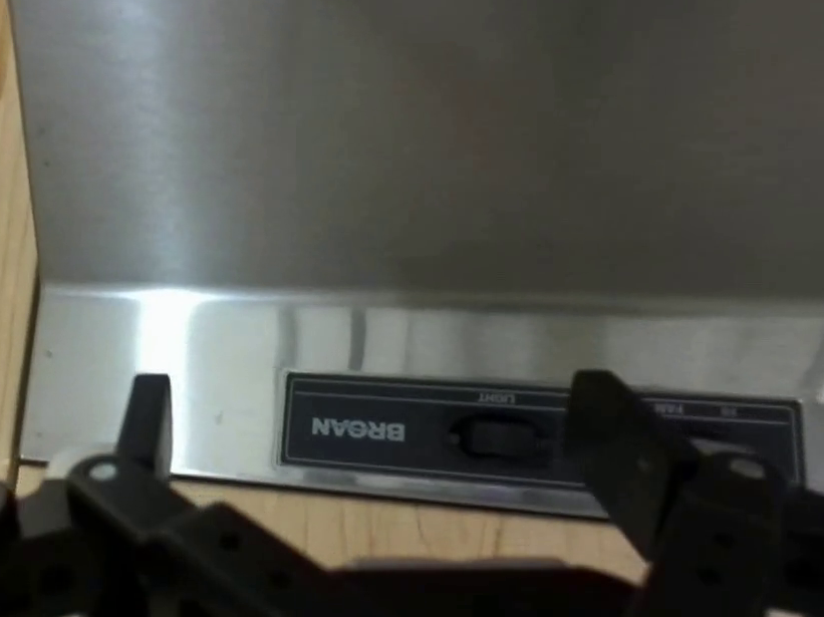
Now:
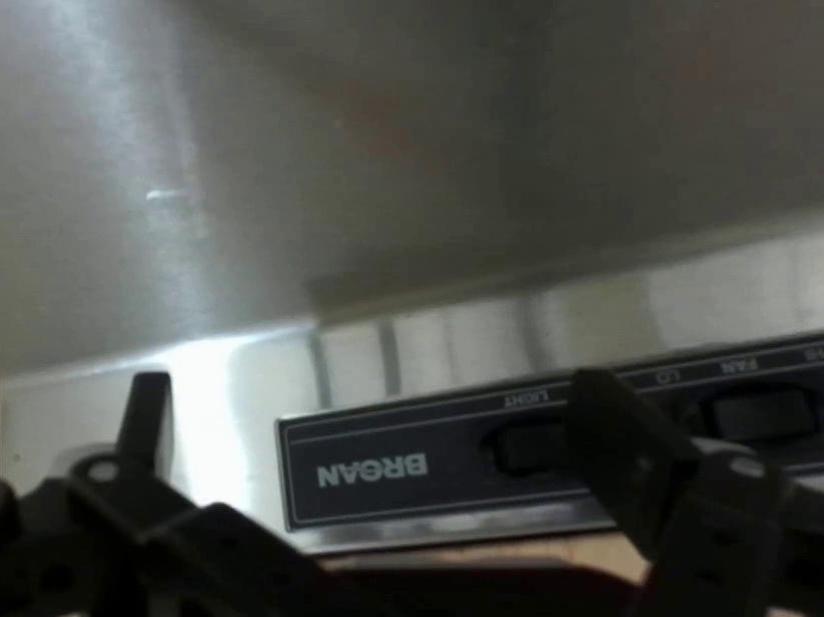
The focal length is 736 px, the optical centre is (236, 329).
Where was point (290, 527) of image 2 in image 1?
[281, 460]
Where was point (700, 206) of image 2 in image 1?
[674, 275]
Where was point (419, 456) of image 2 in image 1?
[399, 426]
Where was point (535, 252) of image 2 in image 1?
[534, 281]
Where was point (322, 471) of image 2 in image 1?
[317, 421]
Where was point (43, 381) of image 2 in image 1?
[84, 294]
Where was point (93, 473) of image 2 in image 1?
on the gripper
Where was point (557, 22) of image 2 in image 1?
[605, 115]
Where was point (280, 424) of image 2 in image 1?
[288, 375]
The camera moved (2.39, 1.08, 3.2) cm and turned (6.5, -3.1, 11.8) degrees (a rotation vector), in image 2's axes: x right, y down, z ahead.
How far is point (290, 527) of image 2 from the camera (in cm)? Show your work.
Match in image 1: (281, 460)
Lens distortion: small
Corrected for the turn = (281, 460) rotated by (-6.5, 3.1, -11.8) degrees = (358, 532)
Parallax in x = 358 - 290 = 68 px
Pixels from centre = 358 - 236 = 122 px
Depth = (focal length * move right - pixels from centre * move ahead) / parallax = (736 * 2.39 - 122 * 3.2) / 68 = (1759.04 - 390.4) / 68 = 1368.64 / 68 = 20.1 cm
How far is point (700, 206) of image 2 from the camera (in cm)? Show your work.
Match in image 1: (674, 275)
Lens distortion: small
Corrected for the turn = (674, 275) rotated by (-6.5, 3.1, -11.8) degrees = (713, 263)
Parallax in y = 263 - 206 = 57 px
Pixels from centre = 263 - 329 = -66 px
Depth = (focal length * move down - pixels from centre * move ahead) / parallax = (736 * 1.08 - (-66) * 3.2) / 57 = (794.88 - (-211.2)) / 57 = 1006.08 / 57 = 17.7 cm
